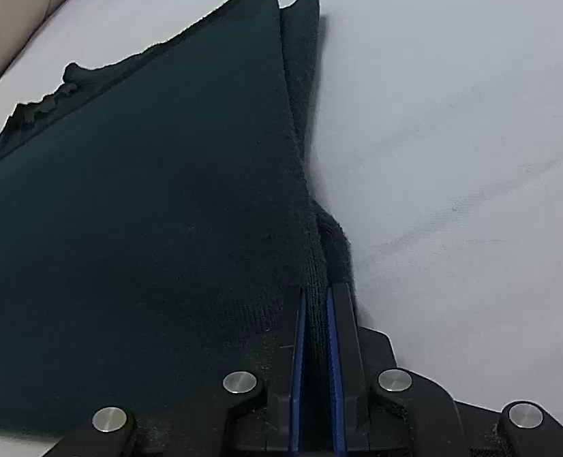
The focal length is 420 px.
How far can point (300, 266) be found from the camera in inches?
5.59

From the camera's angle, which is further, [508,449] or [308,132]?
[308,132]

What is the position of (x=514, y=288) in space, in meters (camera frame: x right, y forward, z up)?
(0.070, 0.111, -0.020)

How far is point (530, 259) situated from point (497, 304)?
0.061 feet

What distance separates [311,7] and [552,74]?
152 mm

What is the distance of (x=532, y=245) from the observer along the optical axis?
0.378ft

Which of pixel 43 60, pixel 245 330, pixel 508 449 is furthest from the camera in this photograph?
pixel 43 60

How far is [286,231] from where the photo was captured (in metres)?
0.15

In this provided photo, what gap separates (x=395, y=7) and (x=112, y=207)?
7.65 inches

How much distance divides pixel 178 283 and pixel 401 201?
8.9 centimetres

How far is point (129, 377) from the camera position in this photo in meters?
0.15

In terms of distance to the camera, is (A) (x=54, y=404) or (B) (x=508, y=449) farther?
(A) (x=54, y=404)

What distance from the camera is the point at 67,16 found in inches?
21.41

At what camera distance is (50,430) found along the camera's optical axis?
154 mm

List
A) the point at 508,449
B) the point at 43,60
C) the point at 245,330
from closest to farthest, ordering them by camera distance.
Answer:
the point at 508,449 < the point at 245,330 < the point at 43,60

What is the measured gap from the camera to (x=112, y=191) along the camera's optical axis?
0.661 ft

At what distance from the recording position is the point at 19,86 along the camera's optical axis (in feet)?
1.46

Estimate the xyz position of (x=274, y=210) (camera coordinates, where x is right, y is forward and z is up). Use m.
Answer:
(-0.003, 0.158, 0.007)

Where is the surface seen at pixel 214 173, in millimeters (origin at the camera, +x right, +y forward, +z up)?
(-29, 179, 24)

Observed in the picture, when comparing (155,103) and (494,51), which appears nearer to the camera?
(494,51)

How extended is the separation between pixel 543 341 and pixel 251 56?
0.20 meters

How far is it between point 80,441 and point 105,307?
10.8 centimetres

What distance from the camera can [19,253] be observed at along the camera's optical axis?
0.694ft
